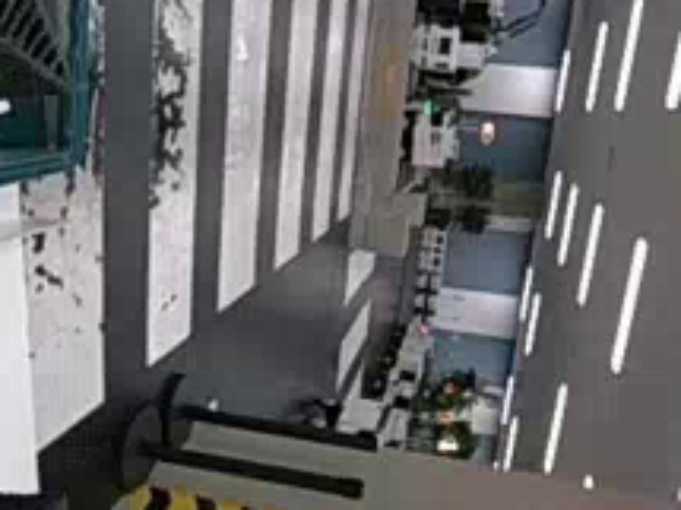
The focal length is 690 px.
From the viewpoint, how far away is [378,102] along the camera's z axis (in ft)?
22.771

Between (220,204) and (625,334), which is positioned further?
(625,334)

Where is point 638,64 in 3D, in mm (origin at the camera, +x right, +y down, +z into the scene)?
(3216, -2051, 7589)

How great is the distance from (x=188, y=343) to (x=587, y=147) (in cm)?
840.1

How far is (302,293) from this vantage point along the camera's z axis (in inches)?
201.71

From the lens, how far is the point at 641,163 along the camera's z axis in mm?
6685

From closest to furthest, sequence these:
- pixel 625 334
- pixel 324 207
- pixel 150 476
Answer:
pixel 150 476, pixel 324 207, pixel 625 334

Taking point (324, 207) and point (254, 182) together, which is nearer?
point (254, 182)

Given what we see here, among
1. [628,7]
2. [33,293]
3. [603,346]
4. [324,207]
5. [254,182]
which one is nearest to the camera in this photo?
[33,293]

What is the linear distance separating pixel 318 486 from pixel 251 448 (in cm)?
88.8

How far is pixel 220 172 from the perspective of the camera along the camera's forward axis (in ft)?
10.182

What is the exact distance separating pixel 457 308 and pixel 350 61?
35.226 ft

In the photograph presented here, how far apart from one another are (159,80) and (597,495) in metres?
2.475

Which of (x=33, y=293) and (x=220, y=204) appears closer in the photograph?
(x=33, y=293)

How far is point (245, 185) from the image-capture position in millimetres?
3479

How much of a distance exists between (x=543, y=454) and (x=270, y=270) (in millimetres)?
6619

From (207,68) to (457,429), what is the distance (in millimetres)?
9231

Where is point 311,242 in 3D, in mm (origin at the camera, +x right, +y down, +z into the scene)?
(-212, -89, 5092)

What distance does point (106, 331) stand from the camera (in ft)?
7.478

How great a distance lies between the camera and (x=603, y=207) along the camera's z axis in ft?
27.231

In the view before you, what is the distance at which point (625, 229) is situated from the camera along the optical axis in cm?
693.8

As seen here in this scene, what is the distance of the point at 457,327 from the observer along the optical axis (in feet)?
51.313

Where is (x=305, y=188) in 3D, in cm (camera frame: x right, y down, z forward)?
(-23.9, -44.8, 471.6)
